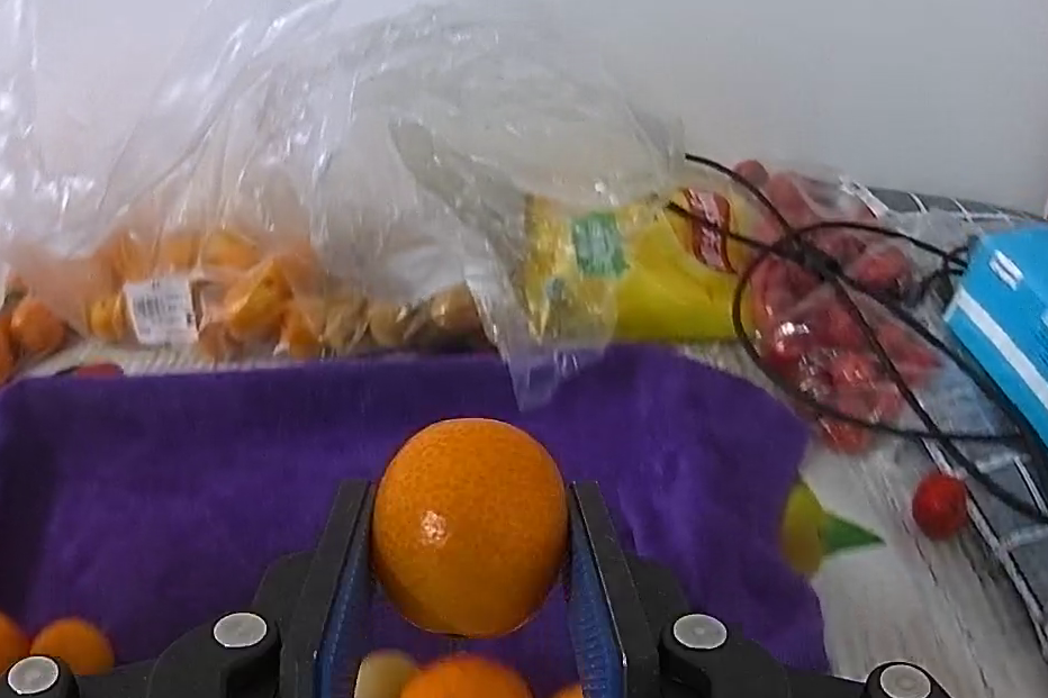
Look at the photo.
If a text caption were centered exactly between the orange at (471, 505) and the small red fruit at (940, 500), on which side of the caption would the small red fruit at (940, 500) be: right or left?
right
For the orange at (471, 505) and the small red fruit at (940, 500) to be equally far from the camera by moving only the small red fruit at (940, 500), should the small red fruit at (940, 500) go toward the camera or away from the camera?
toward the camera
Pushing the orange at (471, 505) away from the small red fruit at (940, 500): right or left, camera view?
left
